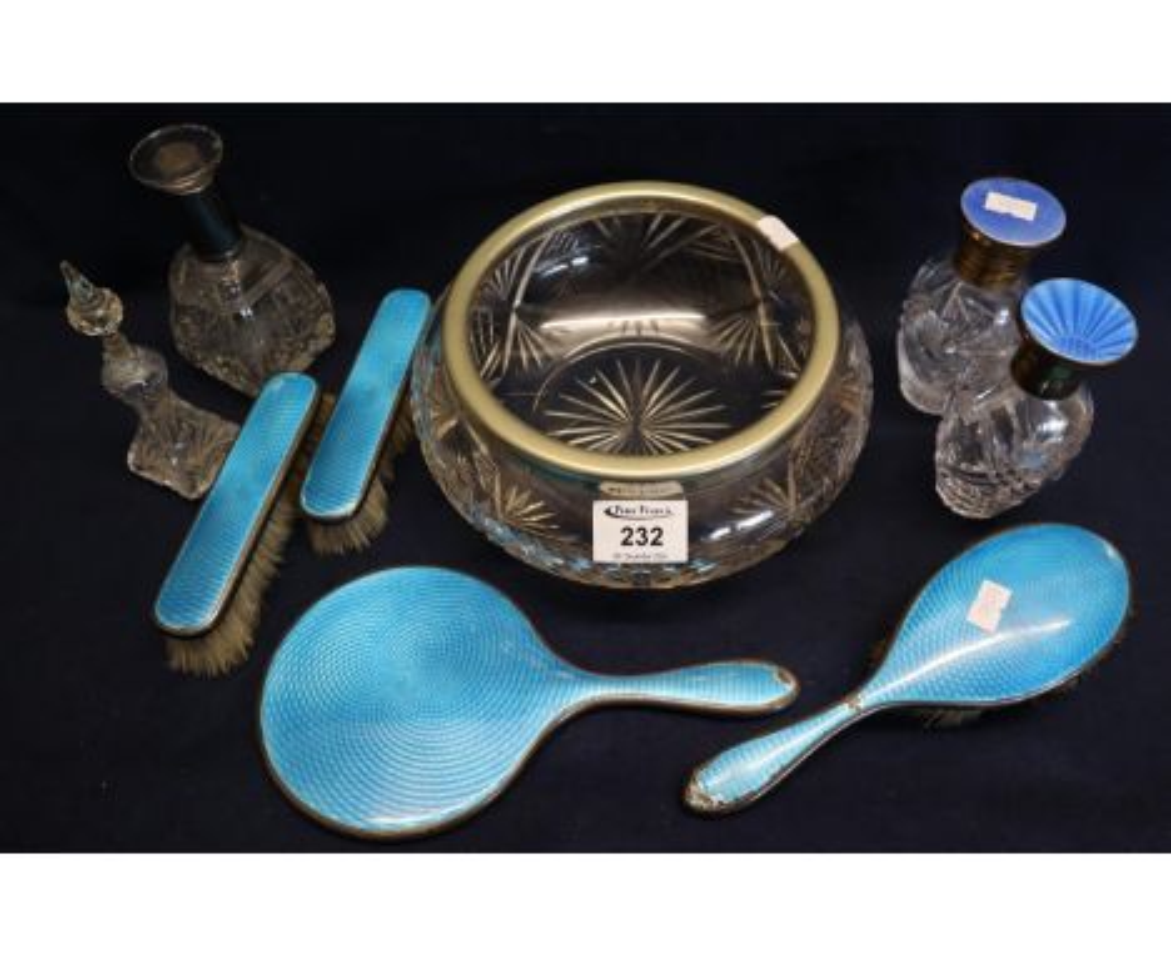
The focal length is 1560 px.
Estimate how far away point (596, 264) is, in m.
0.827
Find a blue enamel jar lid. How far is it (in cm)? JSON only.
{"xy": [1079, 321], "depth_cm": 69.6}
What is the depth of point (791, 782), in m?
0.733
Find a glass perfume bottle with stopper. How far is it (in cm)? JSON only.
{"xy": [231, 274], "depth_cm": 81.8}
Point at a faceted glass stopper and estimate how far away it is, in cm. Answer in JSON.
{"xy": [178, 158], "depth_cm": 75.8}
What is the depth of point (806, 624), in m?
0.778
